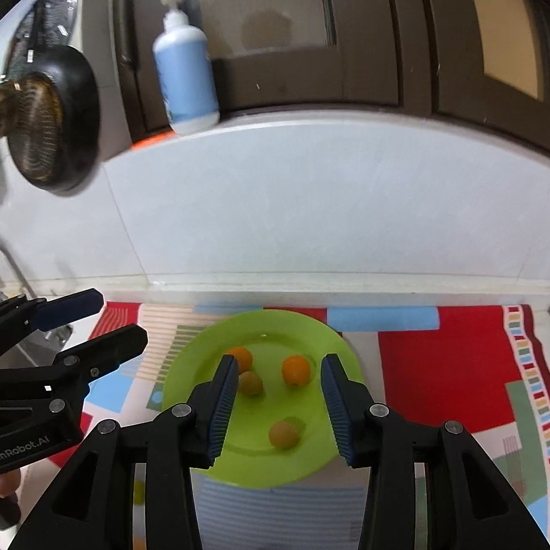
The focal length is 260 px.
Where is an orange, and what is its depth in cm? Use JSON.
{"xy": [295, 369], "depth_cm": 26.1}
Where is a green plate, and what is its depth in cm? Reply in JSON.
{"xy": [274, 335], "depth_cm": 32.0}
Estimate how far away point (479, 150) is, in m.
0.187
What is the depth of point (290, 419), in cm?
24.1
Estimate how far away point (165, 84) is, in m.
0.190
